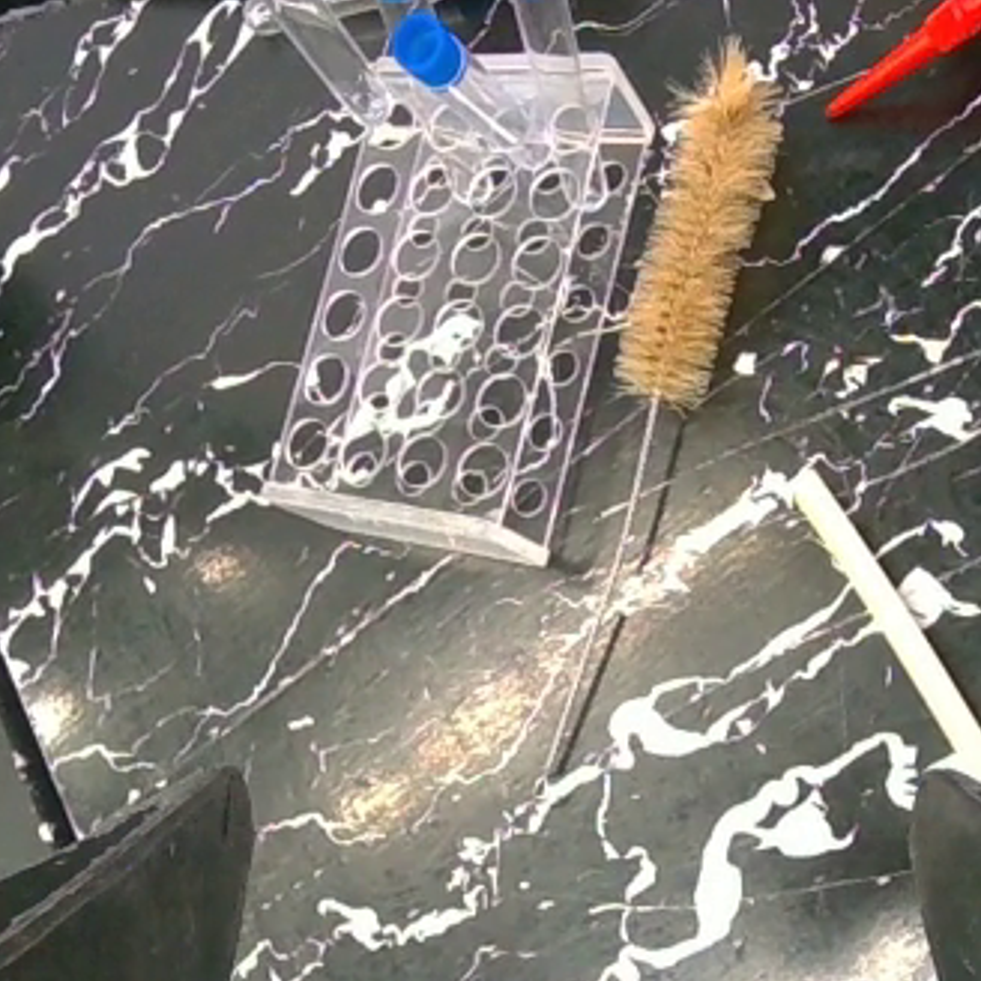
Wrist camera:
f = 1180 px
Suppose the blue-capped test tube at [557, 100] is rotated so it points at the wooden stick at [910, 644]. Does it then point left or right in the camera's view?
right
If a flashlight at the blue-capped test tube at [557, 100] were aimed straight at the brush at [716, 195], which way across the photo would its beam point, left or right?
right
To nest the wooden stick at [910, 644] onto the brush at [716, 195], which horizontal direction must the wooden stick at [910, 644] move as the camera sees it: left or right?
left
